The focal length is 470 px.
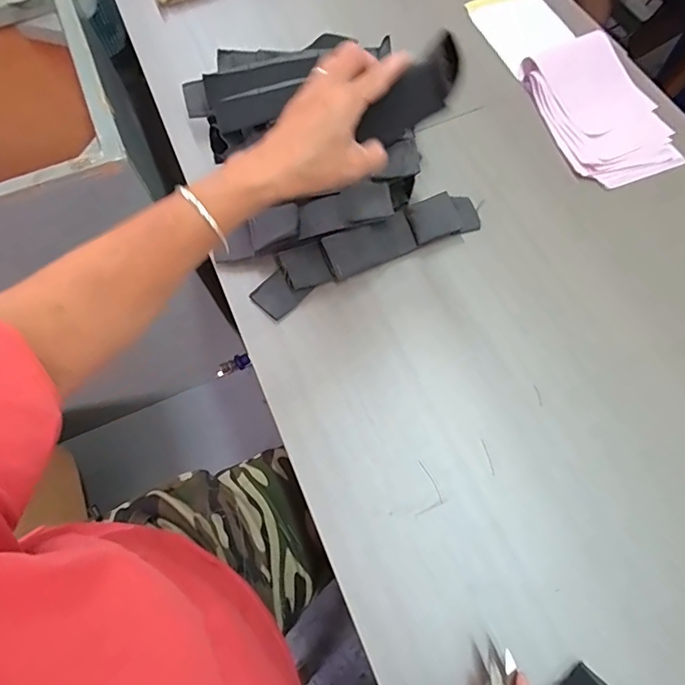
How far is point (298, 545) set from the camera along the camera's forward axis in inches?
20.06

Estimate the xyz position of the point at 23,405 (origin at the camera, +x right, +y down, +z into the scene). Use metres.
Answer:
(-0.163, 0.032, 0.244)

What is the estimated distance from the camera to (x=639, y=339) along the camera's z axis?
447 millimetres

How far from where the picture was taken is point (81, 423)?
1136 mm

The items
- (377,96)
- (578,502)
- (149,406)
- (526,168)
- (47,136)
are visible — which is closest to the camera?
(377,96)

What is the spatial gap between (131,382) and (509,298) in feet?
2.729

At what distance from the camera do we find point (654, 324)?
446 mm

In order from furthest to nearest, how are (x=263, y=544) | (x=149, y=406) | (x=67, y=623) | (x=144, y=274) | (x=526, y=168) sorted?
1. (x=149, y=406)
2. (x=526, y=168)
3. (x=263, y=544)
4. (x=144, y=274)
5. (x=67, y=623)

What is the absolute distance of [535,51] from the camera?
1.929 feet

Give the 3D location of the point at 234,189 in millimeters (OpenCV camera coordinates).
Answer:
(-76, -108, 333)

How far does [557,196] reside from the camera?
1.741 ft

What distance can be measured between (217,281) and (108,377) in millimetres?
575

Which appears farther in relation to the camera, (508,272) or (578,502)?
(508,272)

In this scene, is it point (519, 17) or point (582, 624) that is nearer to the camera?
point (582, 624)

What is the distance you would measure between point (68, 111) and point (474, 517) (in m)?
0.970

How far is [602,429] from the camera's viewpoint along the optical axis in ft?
1.425

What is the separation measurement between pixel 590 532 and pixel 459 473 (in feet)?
0.386

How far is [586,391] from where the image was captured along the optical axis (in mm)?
452

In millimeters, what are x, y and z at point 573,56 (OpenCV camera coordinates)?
(289, -357, 583)

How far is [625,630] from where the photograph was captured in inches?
14.61

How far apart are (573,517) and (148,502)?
1.365 ft

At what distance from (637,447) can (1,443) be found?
0.465 metres

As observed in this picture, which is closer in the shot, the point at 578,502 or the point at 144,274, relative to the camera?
the point at 144,274
